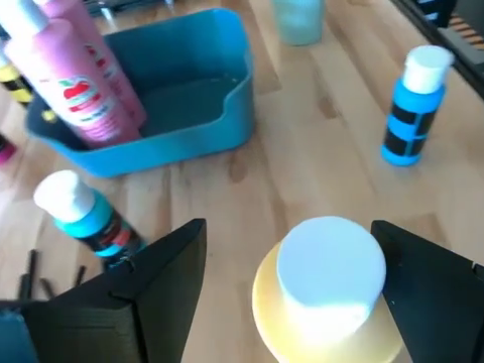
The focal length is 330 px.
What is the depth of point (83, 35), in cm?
27.4
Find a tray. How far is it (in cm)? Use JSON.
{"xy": [184, 56], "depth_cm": 36.8}
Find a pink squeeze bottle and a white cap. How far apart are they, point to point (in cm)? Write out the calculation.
Pink squeeze bottle: at (45, 50), depth ≈ 22.8 cm
White cap: at (431, 58), depth ≈ 21.4 cm
Gap in the image plane ≈ 26.4 cm
Depth gap = 22.8 - 21.4 = 1.4 cm
Distance = √(gap in the image plane² + depth gap²) = √(26.4² + 1.4²) = 26.4 cm
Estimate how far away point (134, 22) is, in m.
0.524
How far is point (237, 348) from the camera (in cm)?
22.2
